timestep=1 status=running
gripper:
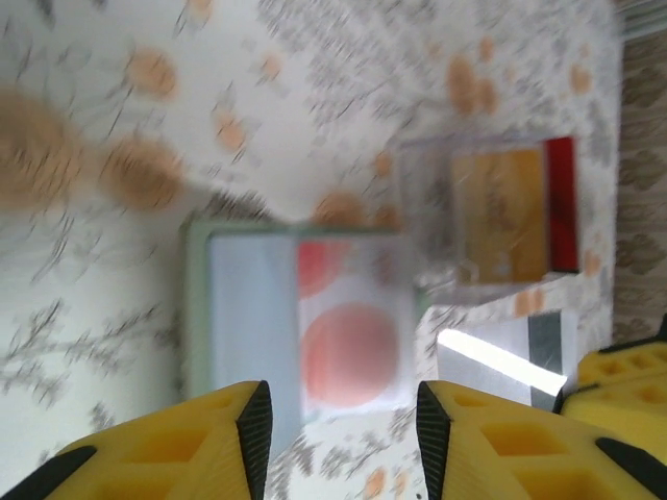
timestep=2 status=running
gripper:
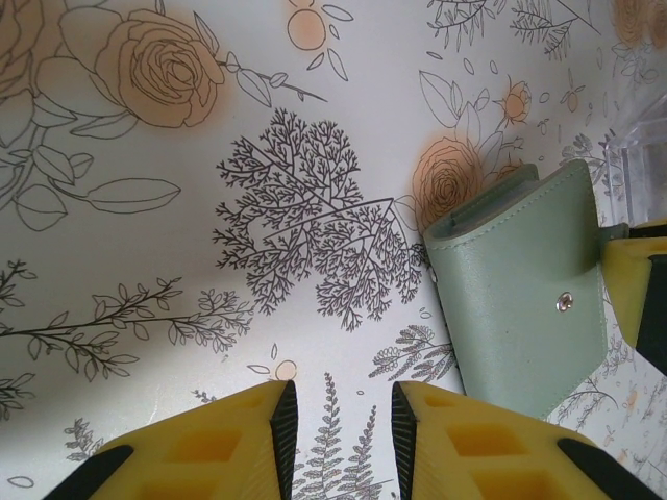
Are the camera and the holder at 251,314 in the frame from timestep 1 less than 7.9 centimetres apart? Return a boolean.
False

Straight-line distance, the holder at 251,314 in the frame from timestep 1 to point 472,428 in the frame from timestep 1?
Approx. 11.7 centimetres.

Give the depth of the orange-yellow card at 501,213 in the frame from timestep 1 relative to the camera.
Approx. 26.4 centimetres.

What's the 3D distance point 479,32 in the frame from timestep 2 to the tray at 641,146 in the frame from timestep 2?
Approx. 15.8 centimetres.

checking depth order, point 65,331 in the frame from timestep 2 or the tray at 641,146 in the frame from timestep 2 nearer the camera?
Point 65,331 in the frame from timestep 2.

